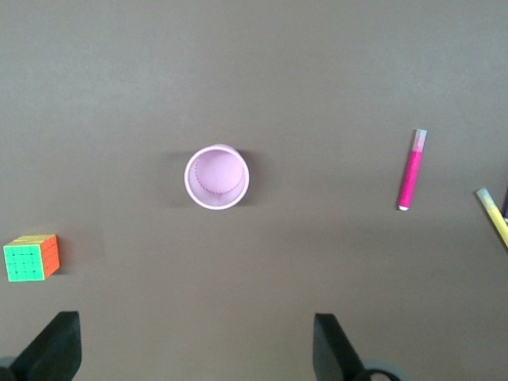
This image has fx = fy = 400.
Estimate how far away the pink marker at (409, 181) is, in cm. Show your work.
Actual size ~ 13.3 cm
Opposite edges: (403, 210), (421, 129)
Size in pixels = sqrt((421 - 403)**2 + (210 - 129)**2) = 83 px
Depth = focal length * actual size / size in pixels = 400 * 13.3 / 83 = 64.1 cm
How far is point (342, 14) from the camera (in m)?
0.609
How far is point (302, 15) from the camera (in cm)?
61.1
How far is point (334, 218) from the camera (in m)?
0.662
